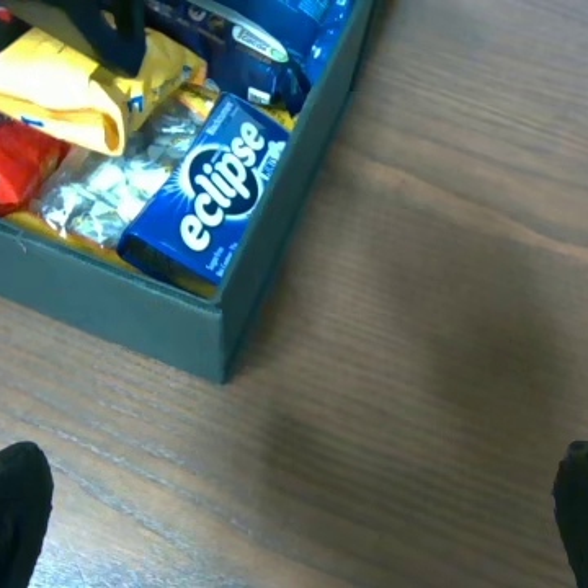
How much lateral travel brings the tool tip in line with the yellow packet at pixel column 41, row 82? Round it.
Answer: left by 8 cm
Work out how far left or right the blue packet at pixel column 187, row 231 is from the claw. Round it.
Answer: left by 4 cm
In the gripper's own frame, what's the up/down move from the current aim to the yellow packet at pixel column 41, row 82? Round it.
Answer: up by 6 cm
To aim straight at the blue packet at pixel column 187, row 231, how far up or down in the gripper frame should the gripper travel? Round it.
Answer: up by 2 cm
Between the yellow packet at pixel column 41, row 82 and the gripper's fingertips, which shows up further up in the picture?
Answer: the yellow packet at pixel column 41, row 82
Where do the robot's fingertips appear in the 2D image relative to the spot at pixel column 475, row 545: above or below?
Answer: above
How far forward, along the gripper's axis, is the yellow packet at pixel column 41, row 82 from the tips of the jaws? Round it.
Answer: 11 cm
